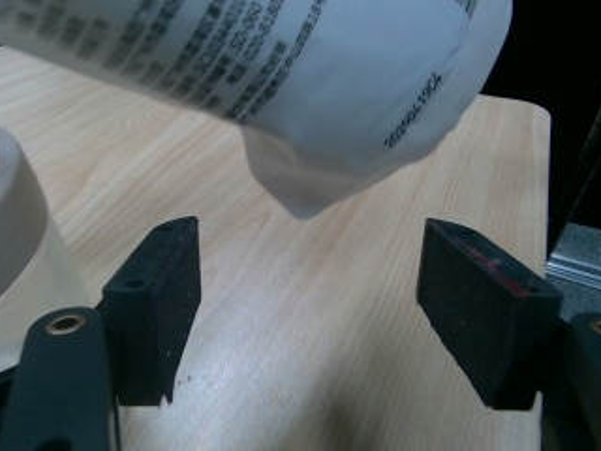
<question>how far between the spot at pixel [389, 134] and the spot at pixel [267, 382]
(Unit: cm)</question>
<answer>roughly 9.7 cm</answer>
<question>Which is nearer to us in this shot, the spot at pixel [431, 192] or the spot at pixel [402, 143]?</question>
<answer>The spot at pixel [402, 143] is closer.</answer>
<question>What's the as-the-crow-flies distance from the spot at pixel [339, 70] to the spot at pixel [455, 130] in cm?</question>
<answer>They're about 25.3 cm apart.</answer>
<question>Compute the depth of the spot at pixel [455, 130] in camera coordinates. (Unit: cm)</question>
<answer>The depth is 30.5 cm.</answer>
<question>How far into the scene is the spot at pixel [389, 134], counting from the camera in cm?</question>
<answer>Maybe 9.0 cm.</answer>
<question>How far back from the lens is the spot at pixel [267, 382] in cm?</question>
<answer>About 14.3 cm.</answer>
